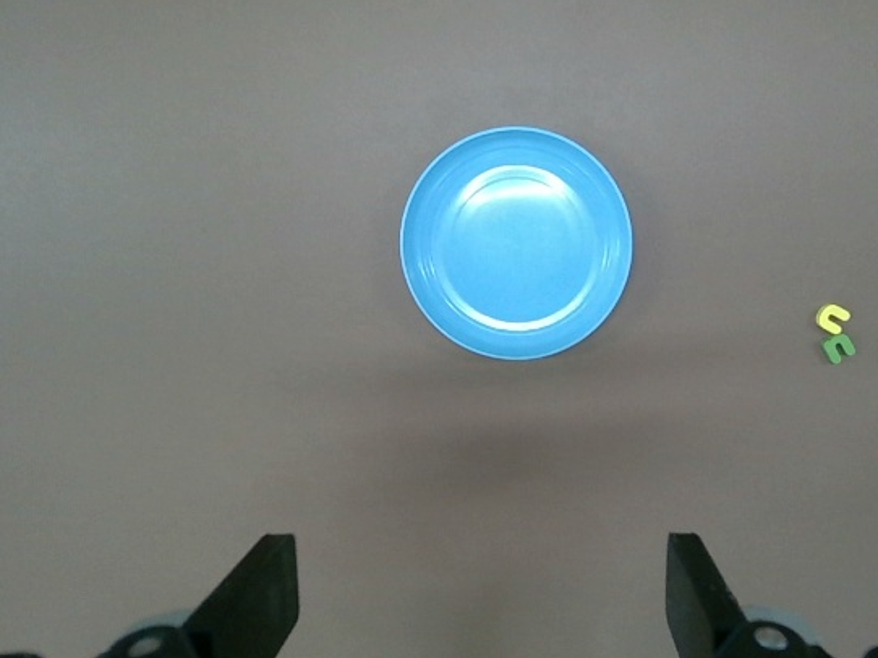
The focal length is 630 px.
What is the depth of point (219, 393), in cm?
57.9
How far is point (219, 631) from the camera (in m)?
0.114
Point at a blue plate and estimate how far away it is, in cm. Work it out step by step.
Position in the image: (515, 243)
Edge pixels: (433, 160), (599, 327)
Apparent size = sqrt((599 - 433)^2 + (327 - 160)^2) = 235 px
Physical size: about 20.0 cm
Distance = focal length * physical size / apparent size = 630 * 20.0 / 235 = 53.6 cm
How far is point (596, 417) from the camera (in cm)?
57.9
